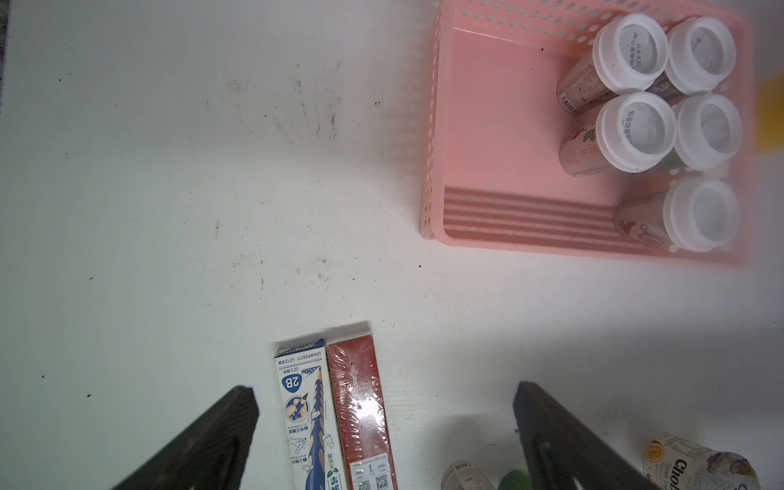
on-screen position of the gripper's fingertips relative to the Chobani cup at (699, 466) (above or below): above
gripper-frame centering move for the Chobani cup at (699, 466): right: 32.9 cm, then down: 24.1 cm
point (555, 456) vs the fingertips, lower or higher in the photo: lower
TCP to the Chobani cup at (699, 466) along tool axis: 9.5 cm
